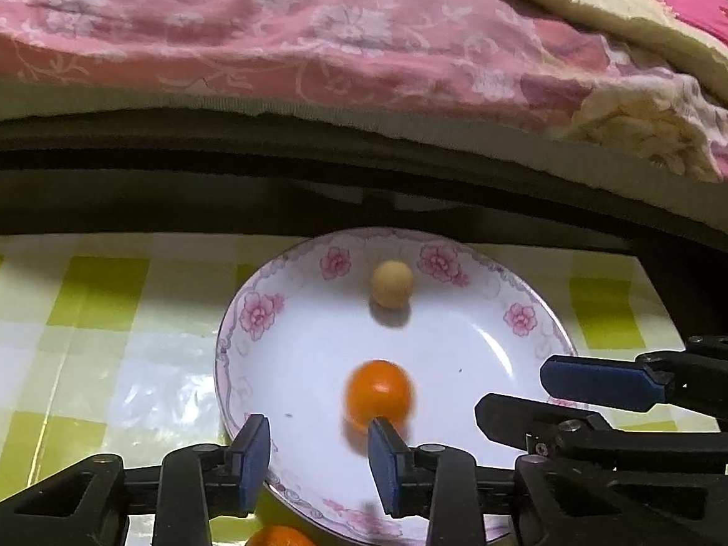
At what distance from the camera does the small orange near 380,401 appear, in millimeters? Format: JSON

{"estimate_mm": 199}

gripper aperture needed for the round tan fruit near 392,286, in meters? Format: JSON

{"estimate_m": 0.024}

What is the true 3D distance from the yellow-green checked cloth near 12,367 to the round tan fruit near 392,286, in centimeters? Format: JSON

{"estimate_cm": 22.0}

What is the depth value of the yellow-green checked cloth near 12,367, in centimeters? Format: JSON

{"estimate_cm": 22.0}

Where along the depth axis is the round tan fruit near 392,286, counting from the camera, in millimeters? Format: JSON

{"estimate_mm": 254}

